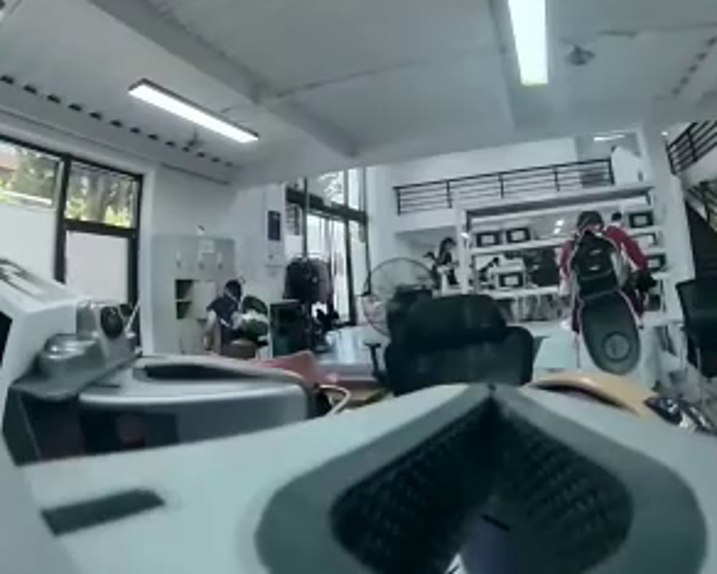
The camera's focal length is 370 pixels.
1. Report the depth value at the point at (261,165).
a) 2.38 metres
b) 4.65 metres
b
2. Guess how far the point at (376,177) is from the lens.
a) 4.95 metres
b) 9.68 metres
a
3. Estimate the camera's range to the point at (671,45).
a) 2.89 metres
b) 1.77 metres
c) 1.08 metres
d) 4.72 metres
b
4. Straight-line distance, the point at (671,45) to the point at (202,219)?
a) 5.27 metres
b) 8.60 metres
a
5. Using depth, how far is the point at (261,165) from the point at (376,177)?
a) 1.48 metres
b) 8.30 metres
c) 4.68 metres
d) 2.63 metres
a
6. Which is closer to where the photo was taken from, the point at (416,60) or the point at (202,219)?
a) the point at (202,219)
b) the point at (416,60)
b
7. nearer the camera? the point at (197,111) or the point at (212,165)
a) the point at (212,165)
b) the point at (197,111)
b
8. Let me check the distance from the point at (197,111) to the point at (416,60).
a) 0.40 metres
b) 1.70 metres
c) 0.20 metres
d) 0.83 metres
b
